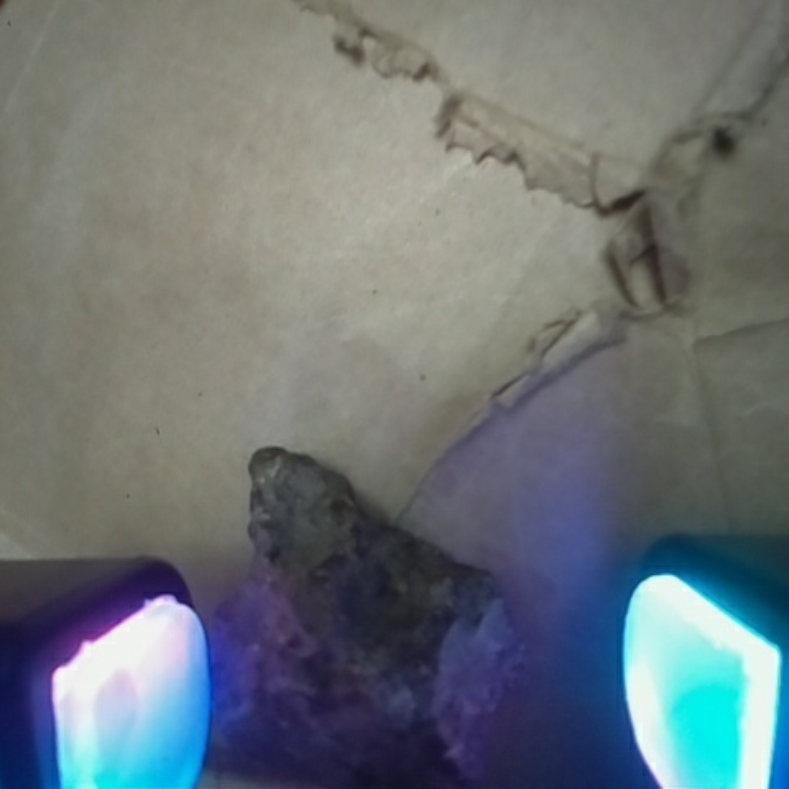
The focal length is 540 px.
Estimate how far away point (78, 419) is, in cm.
8.4
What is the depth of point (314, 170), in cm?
7.3
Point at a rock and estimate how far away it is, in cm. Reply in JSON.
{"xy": [365, 650], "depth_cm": 7.2}
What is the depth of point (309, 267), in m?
0.07
